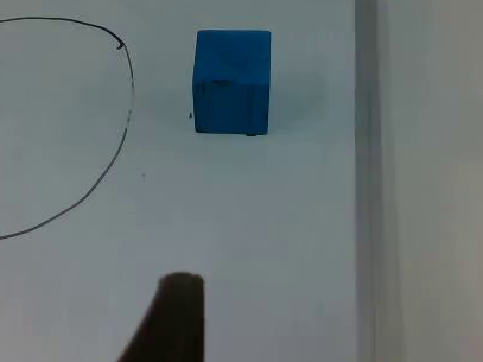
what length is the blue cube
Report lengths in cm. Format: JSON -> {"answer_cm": 6.8}
